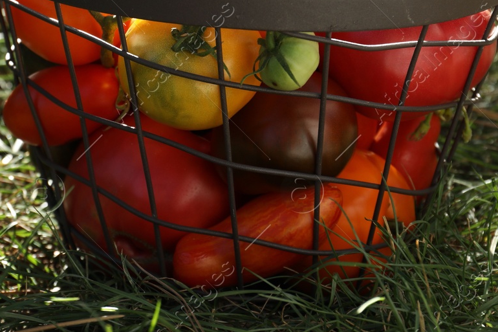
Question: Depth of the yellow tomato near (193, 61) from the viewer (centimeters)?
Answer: 58.3

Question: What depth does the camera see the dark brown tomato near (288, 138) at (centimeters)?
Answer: 59.7

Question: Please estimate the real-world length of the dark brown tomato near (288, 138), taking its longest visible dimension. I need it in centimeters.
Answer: 7.4

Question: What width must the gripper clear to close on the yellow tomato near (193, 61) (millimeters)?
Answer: 69

